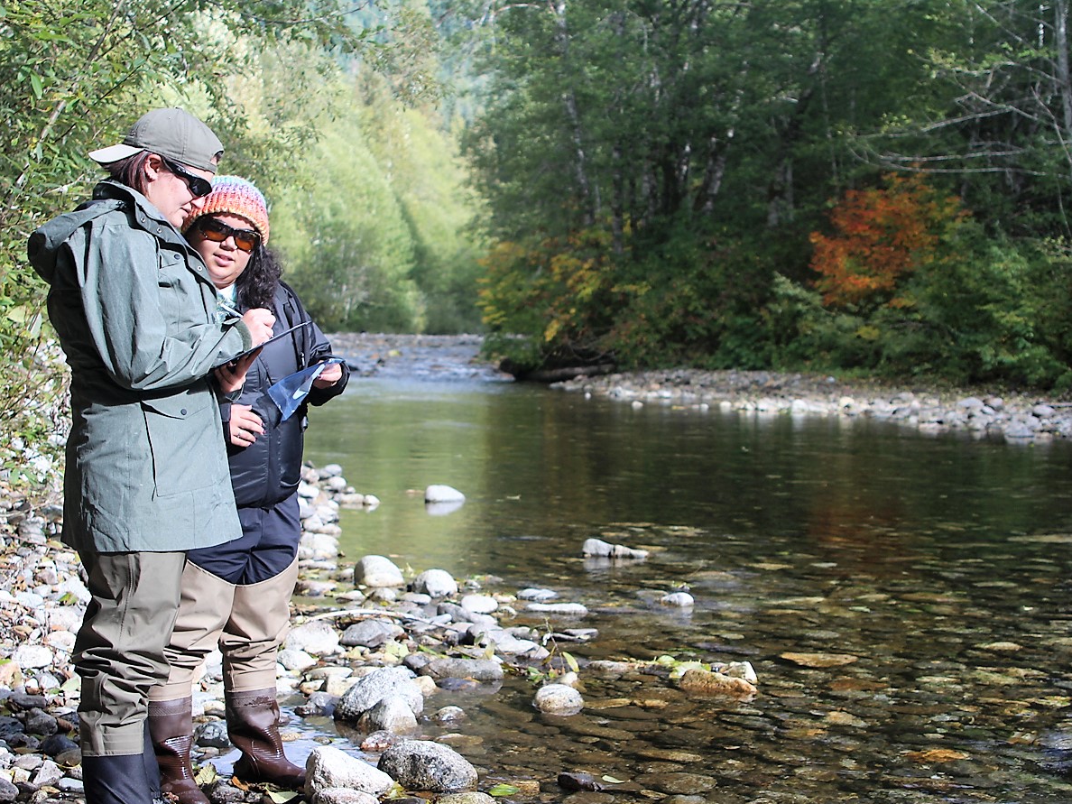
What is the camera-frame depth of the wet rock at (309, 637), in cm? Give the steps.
Edges: (286, 635), (343, 650)
Physical span across the view ≈ 24.5 cm
Span in pixels = √((343 − 286)² + (650 − 635)²) = 59 px
Focal length ≈ 1240 px
Depth = focal length × physical span / span in pixels = 1240 × 24.5 / 59 = 514.9 cm
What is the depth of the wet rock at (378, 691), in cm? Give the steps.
Edges: (336, 705), (423, 699)
Physical span across the view ≈ 30.5 cm
Span in pixels = √((423 − 336)² + (705 − 699)²) = 87 px
Depth = focal length × physical span / span in pixels = 1240 × 30.5 / 87 = 434.7 cm
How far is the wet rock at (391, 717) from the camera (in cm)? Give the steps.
Edges: (357, 722), (418, 724)
Physical span across the view ≈ 20.5 cm
Span in pixels = √((418 − 357)² + (724 − 722)²) = 61 px
Depth = focal length × physical span / span in pixels = 1240 × 20.5 / 61 = 416.7 cm
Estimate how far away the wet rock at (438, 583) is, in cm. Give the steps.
Edges: (412, 585), (457, 585)
Physical span across the view ≈ 22.9 cm
Span in pixels = 457 − 412 = 45 px
Depth = focal length × physical span / span in pixels = 1240 × 22.9 / 45 = 631.0 cm
